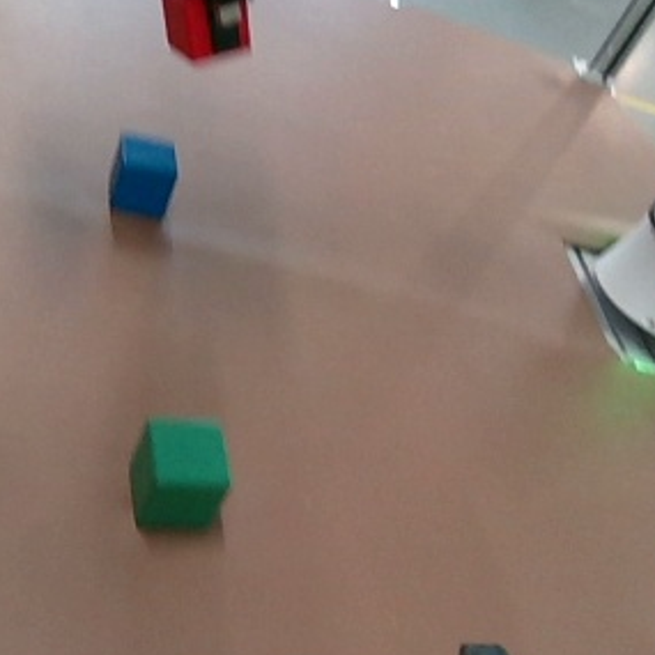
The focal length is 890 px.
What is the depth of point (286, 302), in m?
0.781
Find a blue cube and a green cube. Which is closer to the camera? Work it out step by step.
Blue cube: at (145, 178), depth ~ 77.6 cm
Green cube: at (180, 474), depth ~ 54.5 cm
Depths: 54.5 < 77.6
Closer to the camera: green cube
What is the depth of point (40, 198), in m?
0.769
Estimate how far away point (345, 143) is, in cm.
103.6
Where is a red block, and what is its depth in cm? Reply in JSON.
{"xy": [201, 12], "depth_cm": 65.0}
